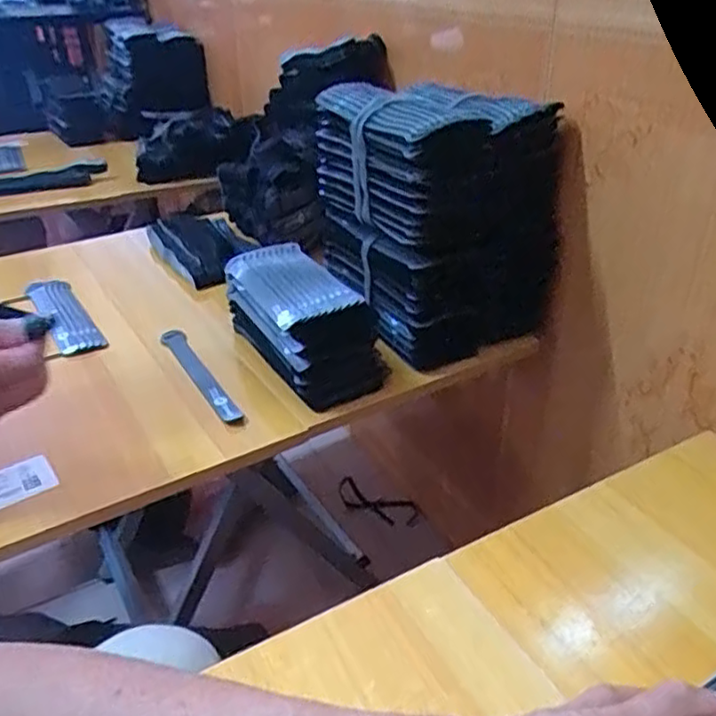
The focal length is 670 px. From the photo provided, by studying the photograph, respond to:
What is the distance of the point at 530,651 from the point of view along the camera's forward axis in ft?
1.417

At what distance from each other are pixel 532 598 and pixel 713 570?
5.47 inches

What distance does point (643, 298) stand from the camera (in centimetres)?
65.3

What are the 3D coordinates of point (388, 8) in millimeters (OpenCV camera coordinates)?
(57, -645, 1239)

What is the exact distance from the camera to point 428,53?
1.418m

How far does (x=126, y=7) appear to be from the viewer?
199.4 cm

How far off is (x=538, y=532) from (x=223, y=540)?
27.90 inches

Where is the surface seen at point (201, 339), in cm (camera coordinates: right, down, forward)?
(-21.5, -2.5, 91.9)

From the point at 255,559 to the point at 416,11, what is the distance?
3.486 feet

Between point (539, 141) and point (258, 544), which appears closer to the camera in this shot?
point (539, 141)

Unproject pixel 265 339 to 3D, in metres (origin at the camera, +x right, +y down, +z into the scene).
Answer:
(-0.098, -0.019, 0.708)

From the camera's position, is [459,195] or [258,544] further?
[258,544]

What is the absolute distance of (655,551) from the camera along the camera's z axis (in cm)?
49.5

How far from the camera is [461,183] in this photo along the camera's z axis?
626mm

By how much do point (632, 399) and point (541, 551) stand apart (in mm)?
270

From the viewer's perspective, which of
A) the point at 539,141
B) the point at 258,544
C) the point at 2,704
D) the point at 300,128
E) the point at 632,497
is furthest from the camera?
the point at 258,544

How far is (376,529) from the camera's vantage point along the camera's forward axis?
4.051 ft

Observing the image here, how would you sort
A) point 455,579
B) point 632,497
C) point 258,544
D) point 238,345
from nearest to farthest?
point 455,579, point 632,497, point 238,345, point 258,544

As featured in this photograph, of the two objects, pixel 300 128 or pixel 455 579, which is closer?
pixel 455 579

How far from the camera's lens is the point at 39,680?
0.259 m

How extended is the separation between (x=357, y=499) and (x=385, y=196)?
0.720 m

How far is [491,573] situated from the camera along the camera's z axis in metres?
0.470

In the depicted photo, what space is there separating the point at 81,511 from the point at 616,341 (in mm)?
531
